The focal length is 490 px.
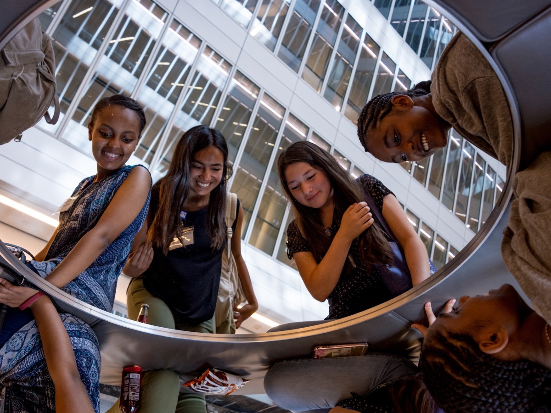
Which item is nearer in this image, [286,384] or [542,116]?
[542,116]

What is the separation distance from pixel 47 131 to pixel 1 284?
7.84 ft

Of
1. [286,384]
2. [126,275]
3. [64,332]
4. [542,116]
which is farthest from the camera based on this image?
[126,275]

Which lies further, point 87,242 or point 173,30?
point 173,30

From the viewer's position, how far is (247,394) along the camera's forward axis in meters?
2.07

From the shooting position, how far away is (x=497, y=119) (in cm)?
98

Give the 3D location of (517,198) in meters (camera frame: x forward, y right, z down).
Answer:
(0.87, 0.43, -0.01)

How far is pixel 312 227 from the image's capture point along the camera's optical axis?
171 cm

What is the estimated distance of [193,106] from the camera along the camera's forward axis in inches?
200

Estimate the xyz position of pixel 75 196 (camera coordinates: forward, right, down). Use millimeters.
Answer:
(1630, -666, -33)

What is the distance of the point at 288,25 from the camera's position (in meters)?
4.56

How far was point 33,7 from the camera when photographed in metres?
0.86

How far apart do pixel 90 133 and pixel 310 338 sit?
99 cm

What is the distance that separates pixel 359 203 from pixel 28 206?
161 cm

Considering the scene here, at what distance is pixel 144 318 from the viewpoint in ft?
5.56

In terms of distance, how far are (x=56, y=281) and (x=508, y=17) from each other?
125 centimetres

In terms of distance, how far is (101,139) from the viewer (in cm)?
158

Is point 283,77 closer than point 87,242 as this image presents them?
No

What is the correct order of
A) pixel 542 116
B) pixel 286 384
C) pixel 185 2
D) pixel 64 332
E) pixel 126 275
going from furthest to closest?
pixel 185 2 > pixel 126 275 > pixel 286 384 > pixel 64 332 > pixel 542 116

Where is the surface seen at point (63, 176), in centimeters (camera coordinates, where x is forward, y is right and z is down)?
(310, -134, -19)

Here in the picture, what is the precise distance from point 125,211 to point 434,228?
3.63 ft

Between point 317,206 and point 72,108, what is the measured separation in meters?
2.10

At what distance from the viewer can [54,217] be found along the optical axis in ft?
5.78
